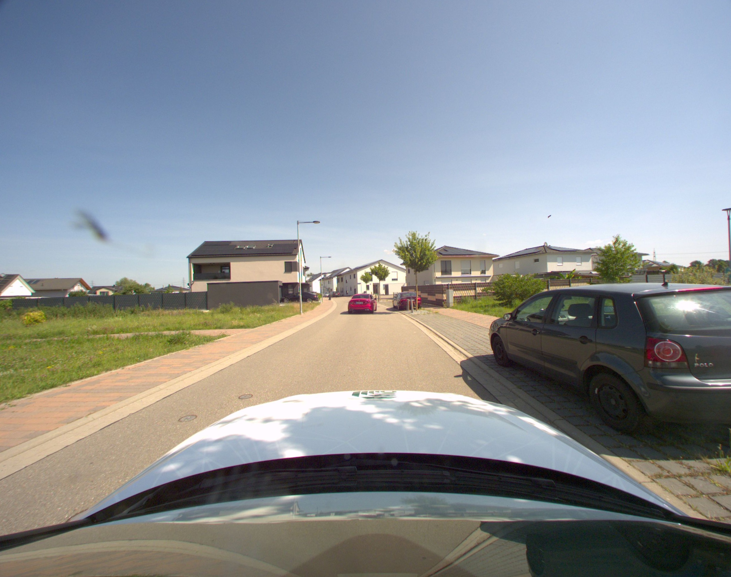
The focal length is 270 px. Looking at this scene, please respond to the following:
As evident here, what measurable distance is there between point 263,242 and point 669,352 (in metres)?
42.6

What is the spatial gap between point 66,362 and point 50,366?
1.29 ft

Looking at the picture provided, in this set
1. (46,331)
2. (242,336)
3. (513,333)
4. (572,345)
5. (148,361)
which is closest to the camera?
(572,345)

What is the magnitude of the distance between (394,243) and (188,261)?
28.9 metres

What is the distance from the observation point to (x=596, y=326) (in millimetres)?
3076

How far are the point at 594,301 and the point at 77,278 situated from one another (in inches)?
4455

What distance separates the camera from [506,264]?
161ft

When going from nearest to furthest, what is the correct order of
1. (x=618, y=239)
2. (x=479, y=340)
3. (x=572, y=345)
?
1. (x=572, y=345)
2. (x=479, y=340)
3. (x=618, y=239)

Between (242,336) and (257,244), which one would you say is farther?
(257,244)

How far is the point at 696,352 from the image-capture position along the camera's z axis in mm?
2360

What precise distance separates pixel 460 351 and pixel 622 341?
4.11m

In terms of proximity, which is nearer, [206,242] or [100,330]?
[100,330]

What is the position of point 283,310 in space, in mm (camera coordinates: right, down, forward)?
(-6481, 1737, 20389)

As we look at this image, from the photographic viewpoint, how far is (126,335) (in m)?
10.8

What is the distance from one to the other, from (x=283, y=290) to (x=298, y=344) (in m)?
30.6

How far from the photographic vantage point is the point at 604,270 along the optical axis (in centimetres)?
1903

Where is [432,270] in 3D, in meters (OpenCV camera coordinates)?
(8.77, -2.24, 38.86)

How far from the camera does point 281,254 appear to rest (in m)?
36.0

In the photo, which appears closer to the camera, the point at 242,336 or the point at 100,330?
the point at 242,336

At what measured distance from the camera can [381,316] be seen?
16770 millimetres

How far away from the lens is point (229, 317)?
1583 cm

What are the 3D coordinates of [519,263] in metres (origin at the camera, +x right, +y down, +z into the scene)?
(25.16, -3.99, 46.21)

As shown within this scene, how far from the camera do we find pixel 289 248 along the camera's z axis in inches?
1475
